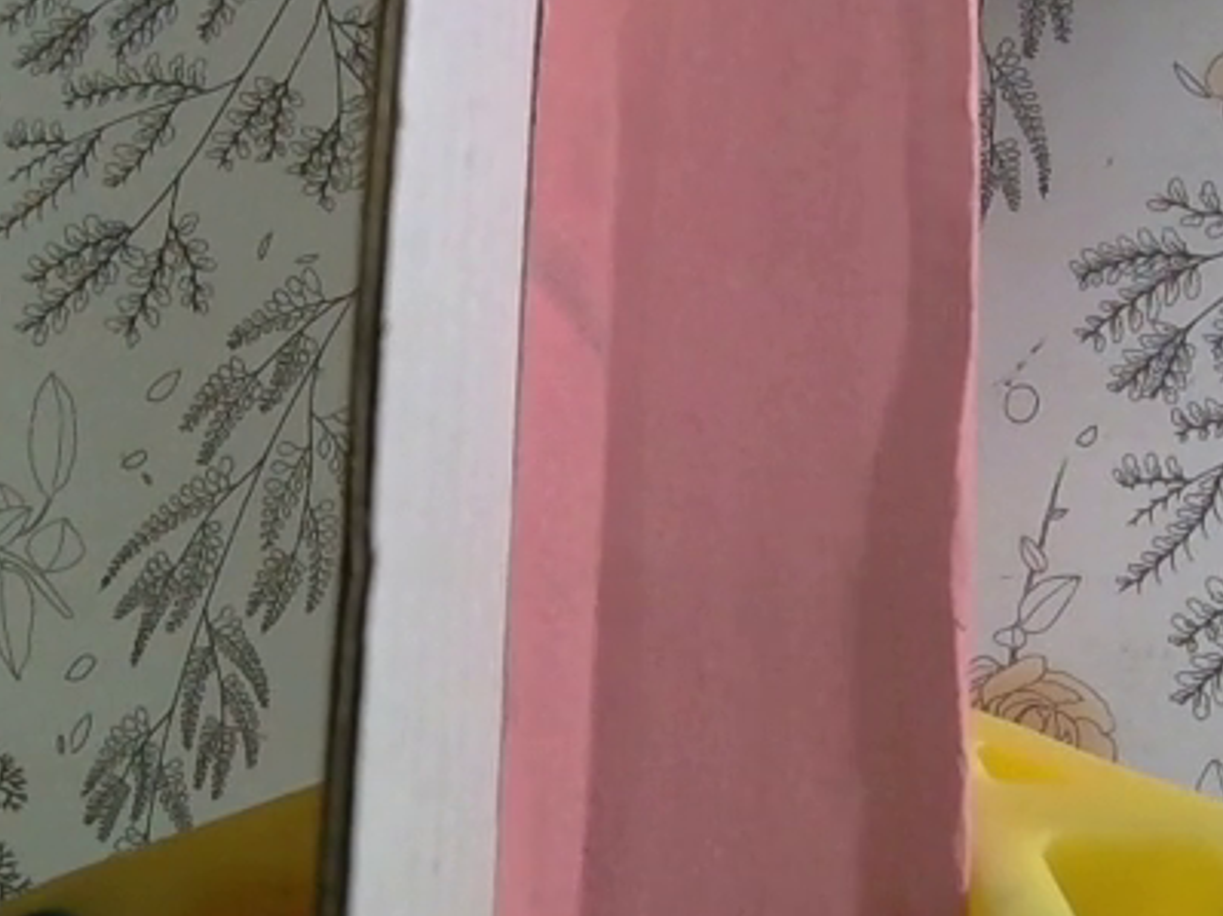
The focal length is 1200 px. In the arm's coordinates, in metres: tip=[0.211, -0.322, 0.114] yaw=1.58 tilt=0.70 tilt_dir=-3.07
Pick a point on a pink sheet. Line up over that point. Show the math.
Pink sheet: pixel (740, 528)
Where the gripper would land: (717, 775)
Gap right in the image ≈ 0.003 m
Gap up in the image ≈ 0.016 m
Image right, in the arm's axes = (cos(yaw), sin(yaw)) = (cos(1.58), sin(1.58)) = (-0.009, 1.000)
Image up, in the arm's axes = (-sin(yaw), cos(yaw)) = (-1.000, -0.009)
Move = gap right · image right + gap up · image up = 0.003 · (-0.009, 1.000) + 0.016 · (-1.000, -0.009) = (-0.016, 0.003) m
Target = tip + move = (0.211, -0.322) + (-0.016, 0.003) = (0.195, -0.319) m
Distance to move = √((-0.016)² + 0.003²) = 0.016 m
Already lined up (within 0.02 m)? 0.016 < 0.02, so yes
